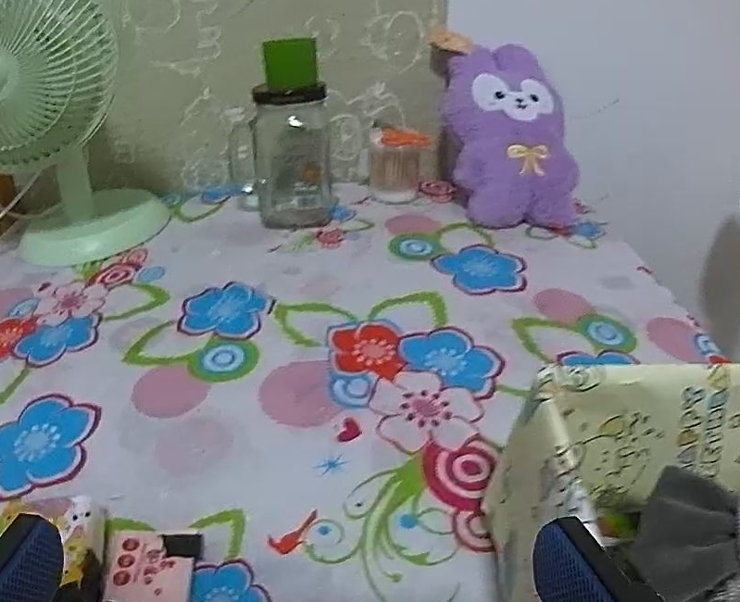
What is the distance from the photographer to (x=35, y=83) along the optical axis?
0.387 meters

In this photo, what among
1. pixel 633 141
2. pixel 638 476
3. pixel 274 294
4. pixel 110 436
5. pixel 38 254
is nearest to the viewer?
pixel 638 476

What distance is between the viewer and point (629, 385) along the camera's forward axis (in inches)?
8.19

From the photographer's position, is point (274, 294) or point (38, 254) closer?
point (274, 294)

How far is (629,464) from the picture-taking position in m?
0.226

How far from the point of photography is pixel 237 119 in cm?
64.2

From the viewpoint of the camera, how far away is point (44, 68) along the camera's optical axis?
38.2 centimetres

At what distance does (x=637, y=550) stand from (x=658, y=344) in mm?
264

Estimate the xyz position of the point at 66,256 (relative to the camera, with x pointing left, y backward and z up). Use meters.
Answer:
(0.299, -0.510, 0.050)

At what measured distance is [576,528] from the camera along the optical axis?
0.102 meters

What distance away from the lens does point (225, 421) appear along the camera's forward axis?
324 millimetres

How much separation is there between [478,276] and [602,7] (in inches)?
16.41

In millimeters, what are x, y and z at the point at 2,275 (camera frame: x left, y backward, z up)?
(371, -496, 34)

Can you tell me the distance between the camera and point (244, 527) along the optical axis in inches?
10.16

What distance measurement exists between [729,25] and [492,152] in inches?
17.72

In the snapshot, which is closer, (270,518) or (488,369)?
(270,518)

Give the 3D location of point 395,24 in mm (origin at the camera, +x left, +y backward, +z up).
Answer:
(-37, -604, 318)

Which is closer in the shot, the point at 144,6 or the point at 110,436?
the point at 110,436

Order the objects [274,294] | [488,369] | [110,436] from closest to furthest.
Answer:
1. [110,436]
2. [488,369]
3. [274,294]

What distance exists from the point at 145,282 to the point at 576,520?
44.2cm

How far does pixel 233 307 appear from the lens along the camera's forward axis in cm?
43.5

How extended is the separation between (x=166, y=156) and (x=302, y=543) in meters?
0.541

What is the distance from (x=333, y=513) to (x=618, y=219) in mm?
642
